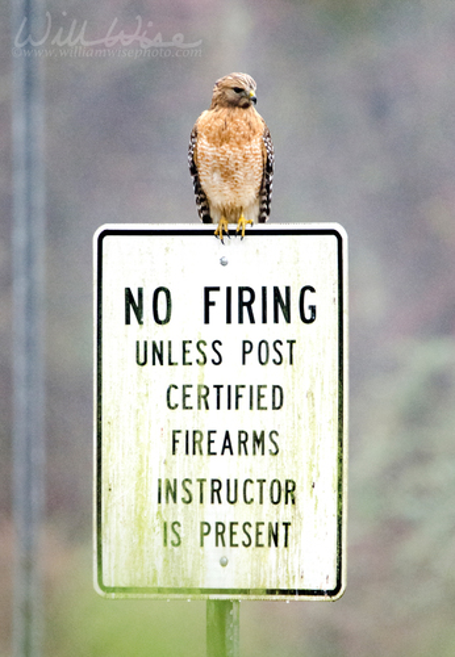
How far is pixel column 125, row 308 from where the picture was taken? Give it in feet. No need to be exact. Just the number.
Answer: 5
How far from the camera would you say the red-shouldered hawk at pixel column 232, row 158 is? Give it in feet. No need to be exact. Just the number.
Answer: 8
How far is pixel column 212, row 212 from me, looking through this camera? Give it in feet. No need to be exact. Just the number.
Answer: 8
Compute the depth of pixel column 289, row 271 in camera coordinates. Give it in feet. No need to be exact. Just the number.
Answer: 5
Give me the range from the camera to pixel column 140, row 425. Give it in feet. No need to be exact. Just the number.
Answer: 5
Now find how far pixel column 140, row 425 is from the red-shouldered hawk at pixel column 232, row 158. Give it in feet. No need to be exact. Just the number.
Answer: 3
